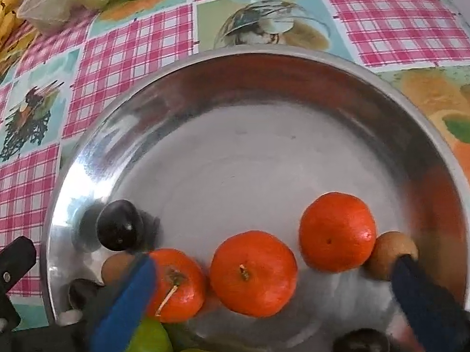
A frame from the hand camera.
**Is the width of the tangerine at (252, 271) smaller than 74 millimeters?**
Yes

**If the robot picked up the brown round fruit at (393, 243), which way would it have to carry it in the image to reach the shallow metal bowl at (226, 142), down or up?**
Up

**Is the tangerine positioned nearer to the camera than the shallow metal bowl at (226, 142), or farther away from it? Answer with closer or farther.**
Closer

**Which direction in the image, down or up, should the shallow metal bowl at (226, 142) be moved toward the tangerine?**
Down

**With the tangerine as the goal, is the required motion of the brown round fruit at (393, 243) to the left or to the right in the image?**
Left

**Which side is the shallow metal bowl at (226, 142) on compared to the brown round fruit at (393, 243) in the image, right or left?**
Left

